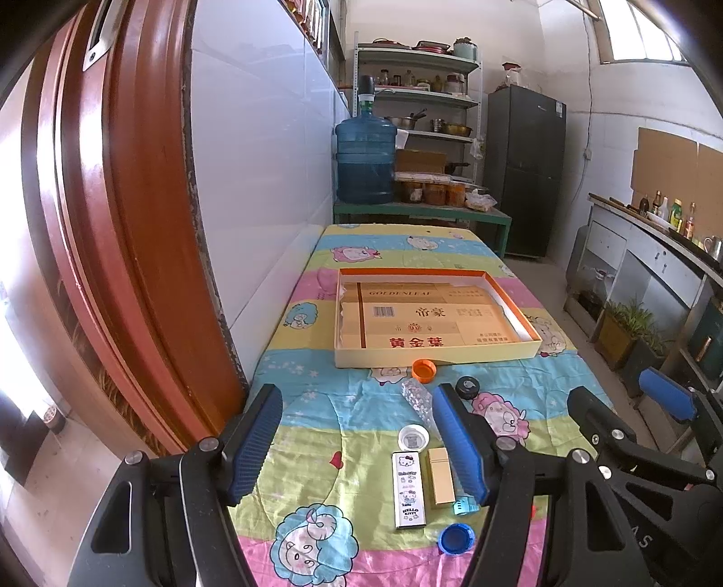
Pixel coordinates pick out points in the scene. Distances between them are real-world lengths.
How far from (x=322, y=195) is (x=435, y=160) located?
2.161ft

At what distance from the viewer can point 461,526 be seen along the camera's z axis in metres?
0.17

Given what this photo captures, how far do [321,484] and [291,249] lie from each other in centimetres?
42.4

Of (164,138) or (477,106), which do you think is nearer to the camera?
(164,138)

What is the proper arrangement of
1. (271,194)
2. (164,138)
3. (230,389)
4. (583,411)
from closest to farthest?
(583,411), (164,138), (230,389), (271,194)

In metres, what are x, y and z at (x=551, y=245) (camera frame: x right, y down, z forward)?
(1.779, -0.639, 2.057)

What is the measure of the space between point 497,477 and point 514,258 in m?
2.45

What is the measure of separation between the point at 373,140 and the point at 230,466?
1196mm

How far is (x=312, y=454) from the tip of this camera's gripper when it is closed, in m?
0.16

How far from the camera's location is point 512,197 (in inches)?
70.89

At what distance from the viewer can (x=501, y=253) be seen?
118.2 cm

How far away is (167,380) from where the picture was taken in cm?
20.3

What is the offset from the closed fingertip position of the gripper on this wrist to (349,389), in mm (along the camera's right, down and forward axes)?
(-11, 53, 188)

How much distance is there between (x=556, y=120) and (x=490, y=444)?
2512 millimetres

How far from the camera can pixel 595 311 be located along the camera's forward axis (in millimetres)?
1171

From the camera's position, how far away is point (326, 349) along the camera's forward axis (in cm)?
37.6

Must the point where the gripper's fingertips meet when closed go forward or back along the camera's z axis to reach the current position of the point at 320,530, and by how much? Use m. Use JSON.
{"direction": "forward", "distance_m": 0.051}

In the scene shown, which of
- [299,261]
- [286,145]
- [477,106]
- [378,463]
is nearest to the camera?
[378,463]

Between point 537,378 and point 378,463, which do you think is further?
point 537,378

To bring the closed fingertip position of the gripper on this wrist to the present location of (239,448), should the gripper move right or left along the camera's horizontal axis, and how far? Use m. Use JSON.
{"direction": "left", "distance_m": 0.038}

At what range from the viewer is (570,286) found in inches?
57.41

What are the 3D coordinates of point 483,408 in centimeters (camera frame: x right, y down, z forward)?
(14.7, 11.0, 29.0)

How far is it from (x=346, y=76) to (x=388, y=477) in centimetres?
259.8

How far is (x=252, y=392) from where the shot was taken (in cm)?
31.3

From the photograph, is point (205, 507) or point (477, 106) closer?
point (205, 507)

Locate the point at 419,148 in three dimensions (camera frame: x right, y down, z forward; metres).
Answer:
(0.529, -1.450, 2.062)

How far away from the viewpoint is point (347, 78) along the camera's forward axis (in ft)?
5.51
